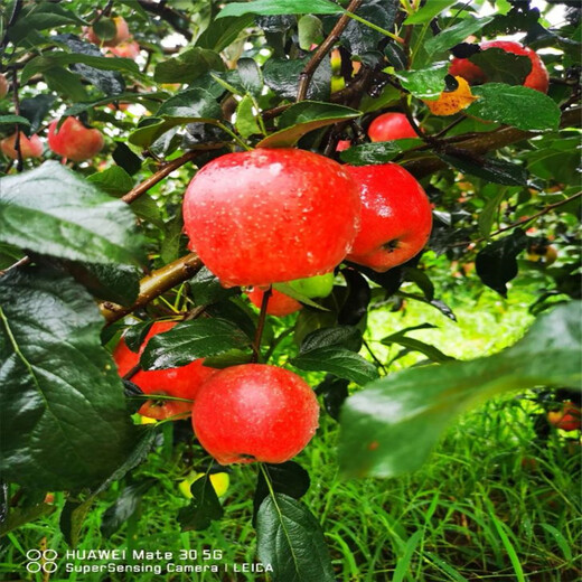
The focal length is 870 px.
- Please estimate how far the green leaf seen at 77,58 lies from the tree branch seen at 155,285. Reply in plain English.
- About 20.3 centimetres, straight-line.
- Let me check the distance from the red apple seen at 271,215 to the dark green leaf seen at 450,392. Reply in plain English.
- Looks like 13.5 centimetres.
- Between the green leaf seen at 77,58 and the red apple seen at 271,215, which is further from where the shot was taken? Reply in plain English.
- The green leaf is further away.
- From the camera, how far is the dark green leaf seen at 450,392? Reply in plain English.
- Maybe 26.8 centimetres.
